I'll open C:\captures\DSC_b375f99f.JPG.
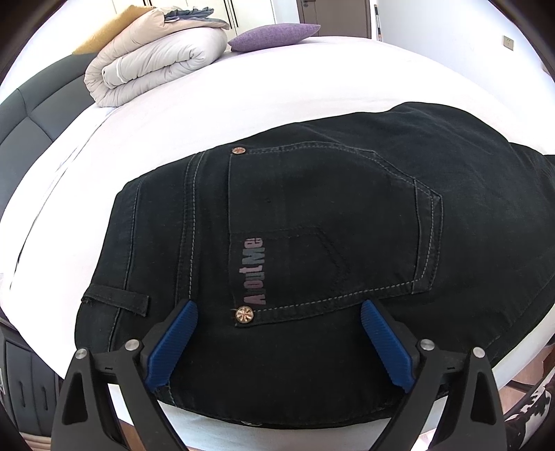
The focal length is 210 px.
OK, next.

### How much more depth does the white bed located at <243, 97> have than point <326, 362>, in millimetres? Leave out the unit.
211

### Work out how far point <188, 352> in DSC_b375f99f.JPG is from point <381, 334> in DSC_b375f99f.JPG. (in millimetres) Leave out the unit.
102

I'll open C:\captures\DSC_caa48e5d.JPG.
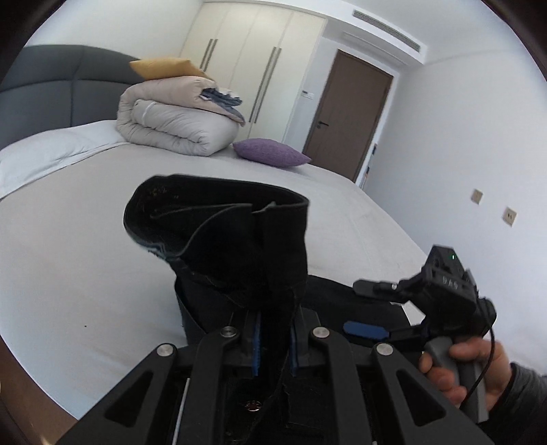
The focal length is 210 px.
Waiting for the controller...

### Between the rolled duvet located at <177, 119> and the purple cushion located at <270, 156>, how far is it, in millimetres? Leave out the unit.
548

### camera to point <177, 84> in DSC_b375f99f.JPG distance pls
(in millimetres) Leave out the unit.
539

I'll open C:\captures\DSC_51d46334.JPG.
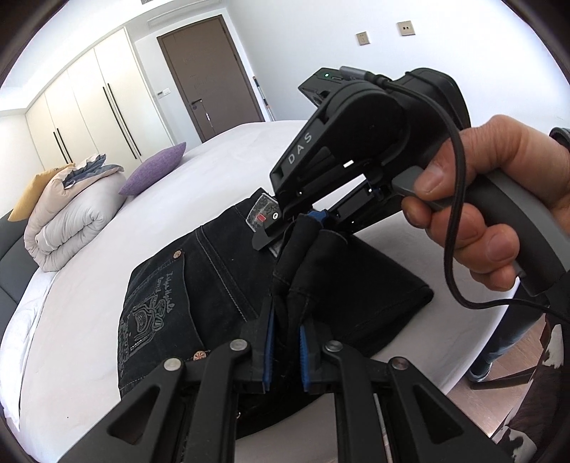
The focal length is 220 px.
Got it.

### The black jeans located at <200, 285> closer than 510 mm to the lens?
yes

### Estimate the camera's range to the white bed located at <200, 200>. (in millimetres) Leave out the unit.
469

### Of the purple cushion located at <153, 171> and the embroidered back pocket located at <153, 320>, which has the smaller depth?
embroidered back pocket

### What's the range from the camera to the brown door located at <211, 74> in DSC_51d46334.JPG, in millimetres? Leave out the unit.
2189

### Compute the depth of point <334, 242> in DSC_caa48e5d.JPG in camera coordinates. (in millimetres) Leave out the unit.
530

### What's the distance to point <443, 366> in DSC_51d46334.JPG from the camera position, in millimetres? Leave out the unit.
103

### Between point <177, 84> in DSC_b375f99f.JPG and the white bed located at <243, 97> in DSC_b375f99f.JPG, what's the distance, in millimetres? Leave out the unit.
475

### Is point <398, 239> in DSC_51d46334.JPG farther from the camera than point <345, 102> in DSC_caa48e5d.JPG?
no

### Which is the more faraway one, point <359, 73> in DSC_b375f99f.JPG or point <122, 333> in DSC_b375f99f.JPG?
point <359, 73> in DSC_b375f99f.JPG

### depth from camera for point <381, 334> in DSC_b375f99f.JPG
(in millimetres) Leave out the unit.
79

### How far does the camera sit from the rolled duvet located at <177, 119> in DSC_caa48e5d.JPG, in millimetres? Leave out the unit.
860

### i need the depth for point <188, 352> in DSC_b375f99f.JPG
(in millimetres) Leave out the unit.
103

